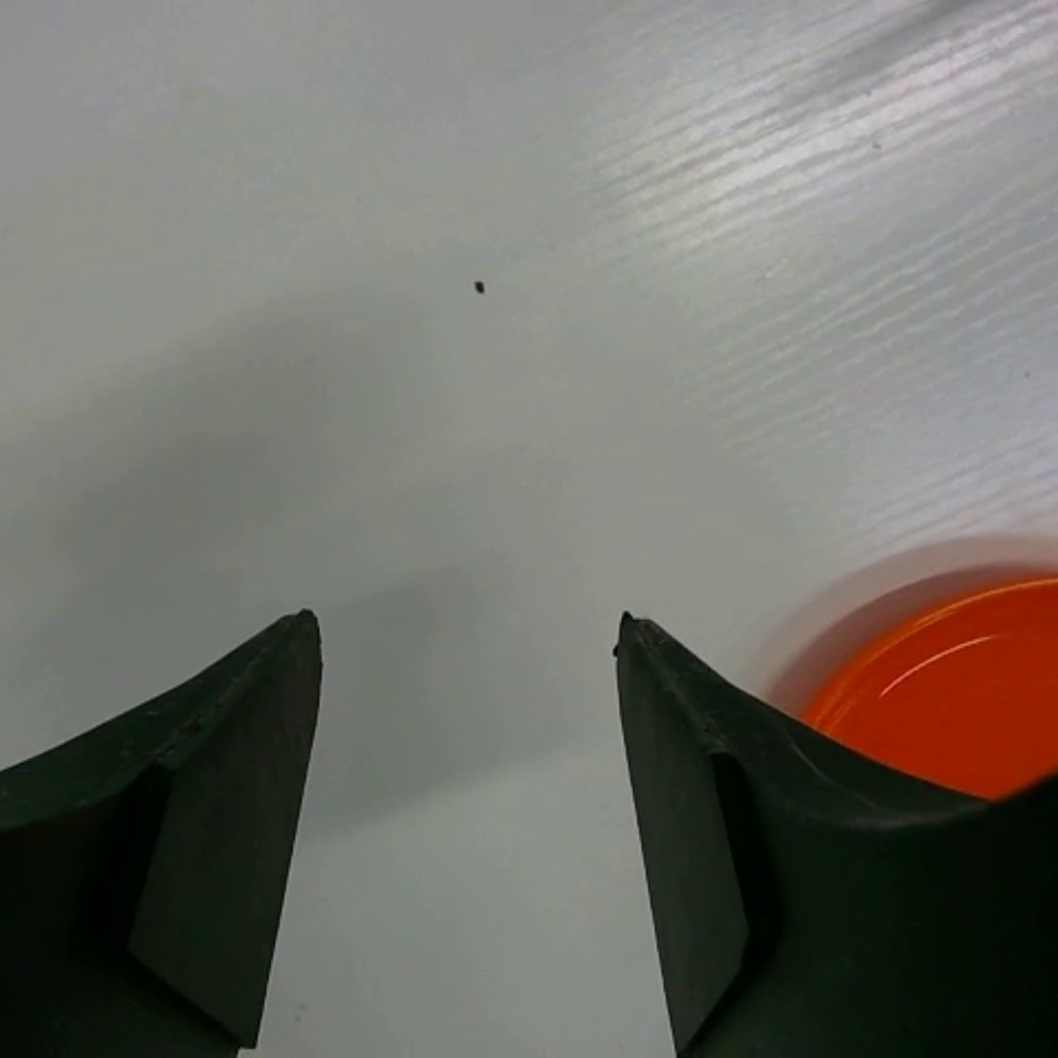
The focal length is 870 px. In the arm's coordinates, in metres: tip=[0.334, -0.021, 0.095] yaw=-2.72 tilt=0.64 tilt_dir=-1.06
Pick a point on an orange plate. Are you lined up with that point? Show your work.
Orange plate: at (1017, 682)
Spot straight below the gripper: (500, 525)
Gap right in the picture ≈ 0.142 m
Gap up in the picture ≈ -0.045 m
Picture right, in the arm's axes = (cos(yaw), sin(yaw)) = (cos(-2.72), sin(-2.72)) = (-0.912, -0.409)
Picture up, in the arm's axes = (-sin(yaw), cos(yaw)) = (0.409, -0.912)
Move = gap right * picture right + gap up * picture up = 0.142 * (-0.912, -0.409) + (-0.045) * (0.409, -0.912) = (-0.148, -0.017) m
Target = tip + move = (0.334, -0.021) + (-0.148, -0.017) = (0.186, -0.038) m
Distance to move = sqrt((-0.148)^2 + (-0.017)^2) = 0.149 m
Lined up (within 0.02 m)? 0.149 >= 0.02, so no
